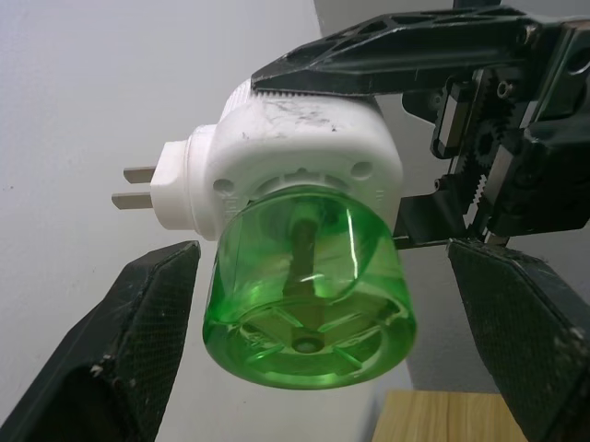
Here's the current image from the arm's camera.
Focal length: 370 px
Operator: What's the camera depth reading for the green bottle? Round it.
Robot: 3 inches
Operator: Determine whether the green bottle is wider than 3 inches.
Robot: no
